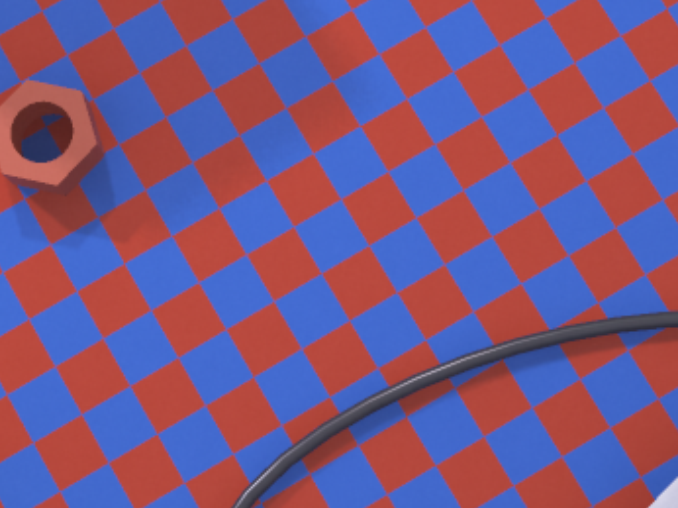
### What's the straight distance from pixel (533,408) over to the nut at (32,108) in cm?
about 19 cm

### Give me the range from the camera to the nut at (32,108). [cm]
about 59 cm

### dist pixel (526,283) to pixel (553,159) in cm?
about 4 cm

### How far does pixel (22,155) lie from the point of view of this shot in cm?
about 59 cm

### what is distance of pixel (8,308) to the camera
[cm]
about 59 cm

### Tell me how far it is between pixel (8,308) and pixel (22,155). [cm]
about 5 cm

